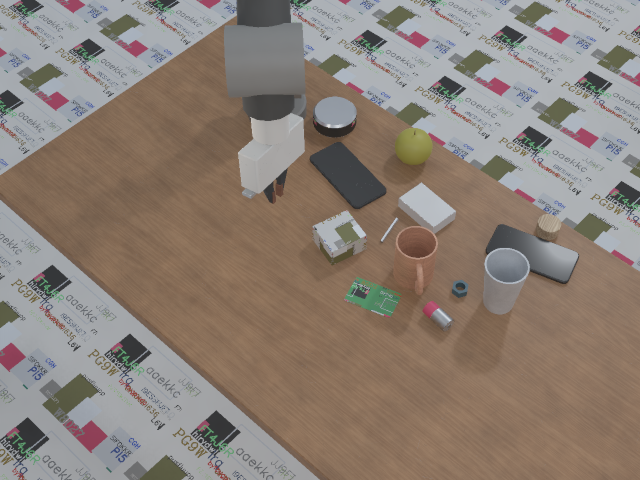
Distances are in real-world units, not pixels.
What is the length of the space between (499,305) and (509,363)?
0.098m

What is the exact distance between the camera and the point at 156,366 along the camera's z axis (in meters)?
2.578

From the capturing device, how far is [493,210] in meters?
1.791

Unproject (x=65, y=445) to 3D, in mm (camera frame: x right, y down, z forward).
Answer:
(-634, 512, 2444)

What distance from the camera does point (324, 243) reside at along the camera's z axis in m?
1.703

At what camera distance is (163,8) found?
11.326 feet

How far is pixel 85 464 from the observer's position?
2.412 m

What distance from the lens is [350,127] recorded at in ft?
6.217

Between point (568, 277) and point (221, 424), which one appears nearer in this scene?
point (568, 277)

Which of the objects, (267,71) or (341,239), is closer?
(267,71)

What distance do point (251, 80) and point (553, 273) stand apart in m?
0.735

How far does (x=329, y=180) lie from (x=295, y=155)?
463 millimetres

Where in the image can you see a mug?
[411,267]

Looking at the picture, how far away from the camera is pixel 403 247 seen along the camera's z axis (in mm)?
1694

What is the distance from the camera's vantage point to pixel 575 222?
112.34 inches

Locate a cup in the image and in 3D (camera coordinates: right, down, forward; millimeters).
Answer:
(504, 271), at (309, 53, 1645)

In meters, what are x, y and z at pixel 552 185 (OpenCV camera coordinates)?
(0.696, -0.163, 2.940)

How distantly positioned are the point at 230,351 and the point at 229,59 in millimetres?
585

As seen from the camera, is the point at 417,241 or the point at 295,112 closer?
the point at 417,241
